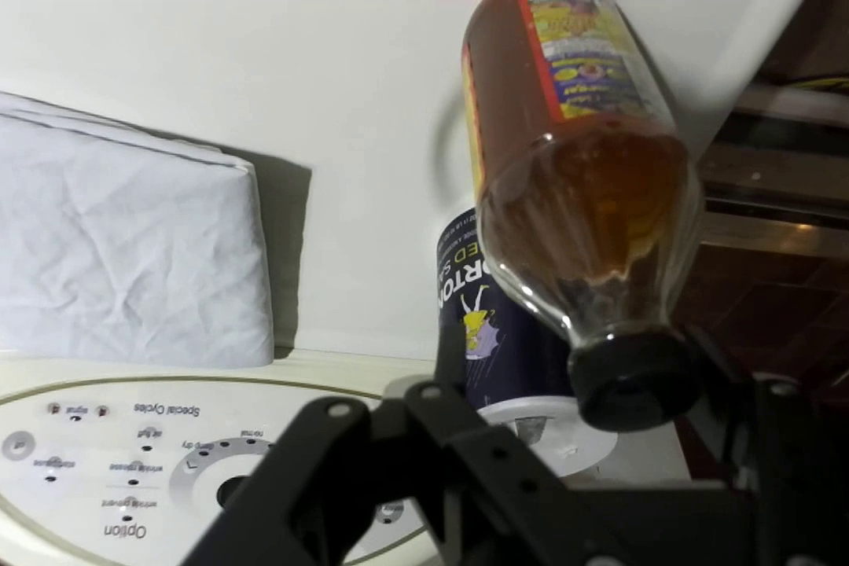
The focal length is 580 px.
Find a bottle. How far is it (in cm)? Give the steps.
Position in the image: (588, 195)
Edges: (478, 223), (701, 200)
Apparent span = √((701 - 478)² + (223 - 200)²) = 224 px
Real span ≈ 6.5 cm
Distance from the camera = focal length · real span / apparent span = 580 · 6.5 / 224 = 16.8 cm
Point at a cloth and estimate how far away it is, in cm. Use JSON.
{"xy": [116, 270], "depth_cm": 32.4}
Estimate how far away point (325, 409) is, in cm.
11.5
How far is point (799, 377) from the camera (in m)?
2.05
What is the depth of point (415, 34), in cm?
25.8
